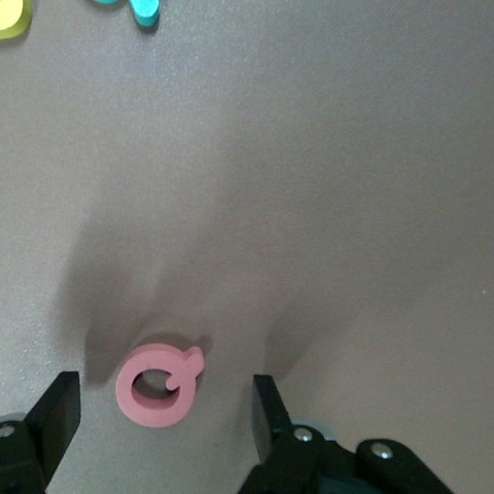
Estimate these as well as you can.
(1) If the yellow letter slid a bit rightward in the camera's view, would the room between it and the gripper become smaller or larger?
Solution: smaller
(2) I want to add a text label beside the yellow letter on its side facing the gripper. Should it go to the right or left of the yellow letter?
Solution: right
